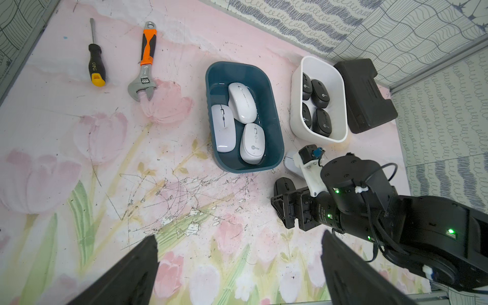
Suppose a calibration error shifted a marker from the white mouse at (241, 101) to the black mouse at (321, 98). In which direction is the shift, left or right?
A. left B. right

B

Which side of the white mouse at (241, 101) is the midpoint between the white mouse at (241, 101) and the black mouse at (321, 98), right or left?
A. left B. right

B

